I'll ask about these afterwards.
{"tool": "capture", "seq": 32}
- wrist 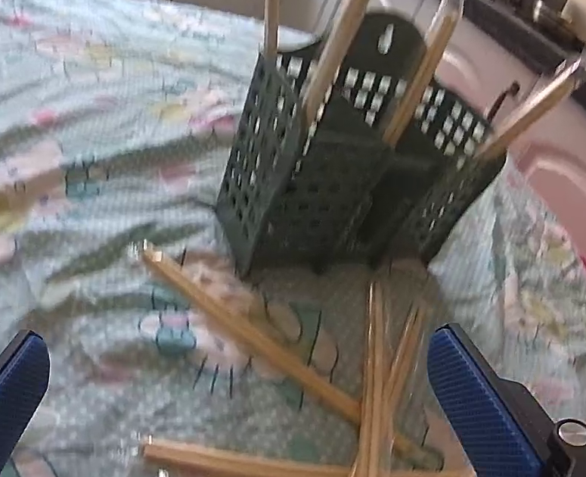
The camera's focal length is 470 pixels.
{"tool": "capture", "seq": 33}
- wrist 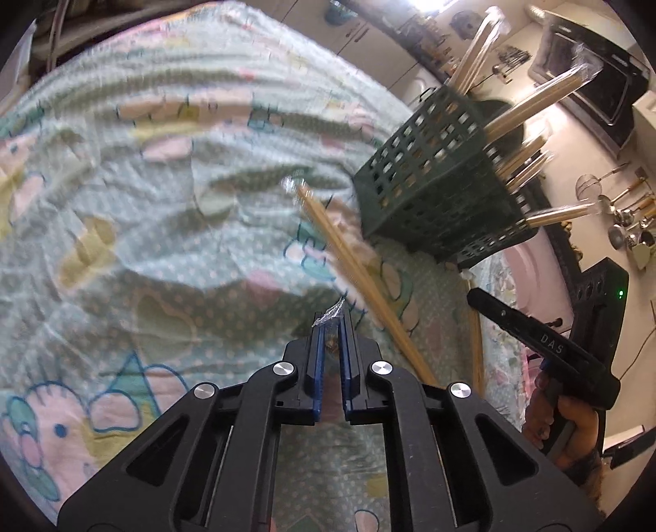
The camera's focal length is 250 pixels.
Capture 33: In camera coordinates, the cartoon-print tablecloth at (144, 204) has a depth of 9.8 centimetres.
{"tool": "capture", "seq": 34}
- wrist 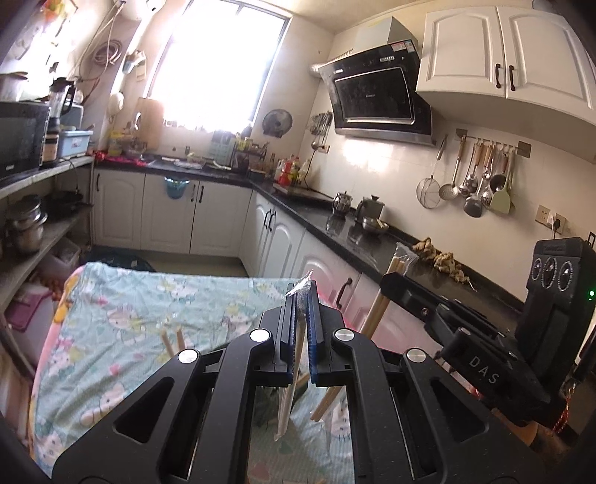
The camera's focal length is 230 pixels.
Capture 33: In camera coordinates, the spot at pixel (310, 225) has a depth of 15.8 centimetres.
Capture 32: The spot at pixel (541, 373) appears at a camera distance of 32.8 centimetres.
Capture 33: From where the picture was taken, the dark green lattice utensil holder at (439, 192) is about 15.3 centimetres away.
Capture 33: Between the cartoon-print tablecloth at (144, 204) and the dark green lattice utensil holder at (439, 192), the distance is 17.4 centimetres.
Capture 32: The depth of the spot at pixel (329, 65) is 20.0 centimetres.
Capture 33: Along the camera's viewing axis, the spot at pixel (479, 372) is 21.3 centimetres out.
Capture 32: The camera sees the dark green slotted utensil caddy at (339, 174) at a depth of 25.5 centimetres.
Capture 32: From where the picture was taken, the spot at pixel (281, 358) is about 25.2 centimetres away.
